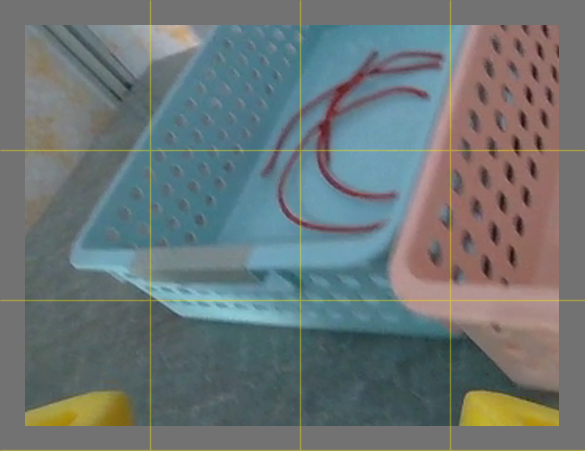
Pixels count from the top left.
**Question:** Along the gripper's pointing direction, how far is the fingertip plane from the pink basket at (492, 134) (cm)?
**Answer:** 15.7 cm

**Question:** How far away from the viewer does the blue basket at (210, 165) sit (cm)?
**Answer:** 40.6 cm

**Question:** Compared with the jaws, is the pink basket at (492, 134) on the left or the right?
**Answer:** Right

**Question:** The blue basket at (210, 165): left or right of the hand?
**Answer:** Left

